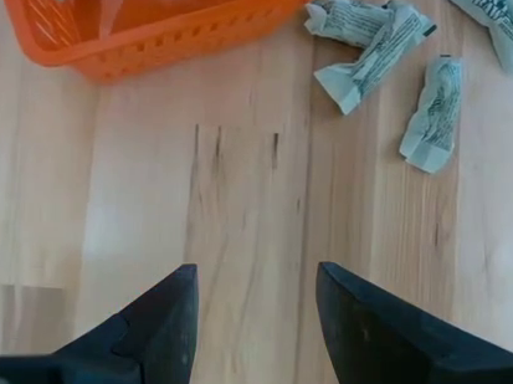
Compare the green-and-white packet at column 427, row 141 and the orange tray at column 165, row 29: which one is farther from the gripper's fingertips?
The green-and-white packet
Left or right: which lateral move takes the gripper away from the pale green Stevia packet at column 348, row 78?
Left
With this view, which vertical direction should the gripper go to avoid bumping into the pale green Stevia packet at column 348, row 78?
Down
